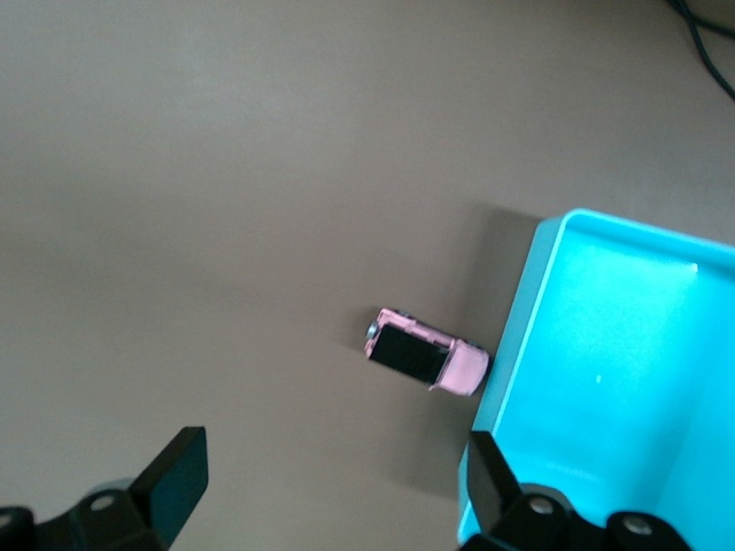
Determine the distance from the toy located at (425, 354) to the spot at (484, 402). Give it in mm. A rough figure will do. Reply in plain English.

Measured point to point, the toy located at (425, 354) and the spot at (484, 402) are 86 mm apart.

What's the distance between the spot at (464, 365) and the spot at (92, 432)? Give it in mm. A rough figure will do. Reply in plain English.

A string stretched from the spot at (464, 365) to the spot at (92, 432) would measure 451 mm.

What's the z-distance of the toy located at (425, 354) from the camera? Give it in mm. A rough figure will do. Reply in plain English.

In camera coordinates, the toy located at (425, 354) has a depth of 440 mm.

What depth does the camera see the spot at (440, 29) at? Give it in mm. A rough figure will do. Reply in plain English.

The range from the camera to the spot at (440, 29) is 433 mm.

If you stretched a string from the spot at (333, 129) straight to the spot at (255, 60), how long would it be? Give it in mm. A rough figure will do. Reply in plain English.

The segment joining the spot at (333, 129) and the spot at (255, 60) has a length of 106 mm.

If I'm looking through this camera, how far away is the spot at (92, 432)? Give it in mm. A rough figure will do. Reply in plain English.

The estimated depth of the spot at (92, 432) from the camera is 534 mm.

